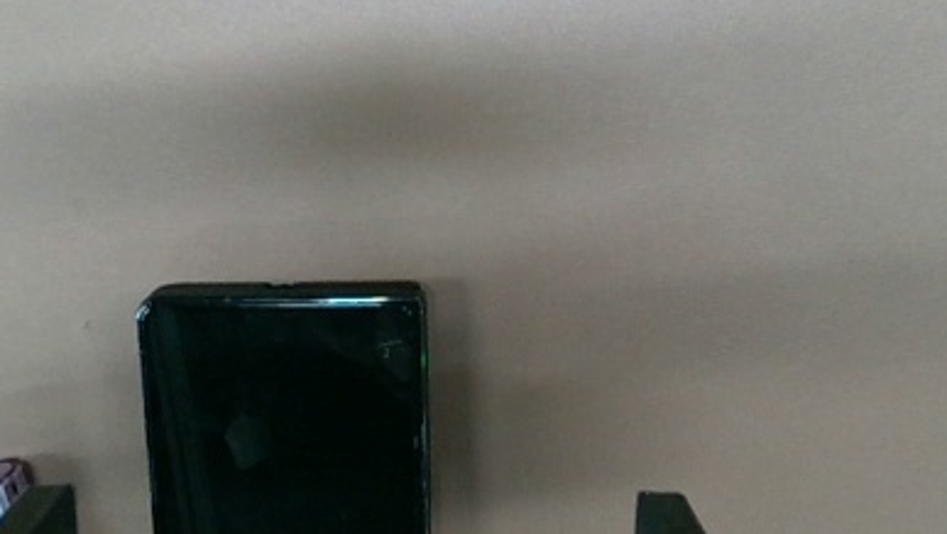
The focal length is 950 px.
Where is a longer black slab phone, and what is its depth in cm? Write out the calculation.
Location: (282, 388)
Edge pixels: (152, 509), (426, 505)
Size in pixels = √((426 − 152)² + (509 − 505)²) = 274 px
Physical size ≈ 6.9 cm
Depth = focal length × physical size / size in pixels = 950 × 6.9 / 274 = 23.9 cm
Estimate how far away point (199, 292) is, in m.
0.231
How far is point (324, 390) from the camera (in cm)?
23.2
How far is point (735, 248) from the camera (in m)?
0.235
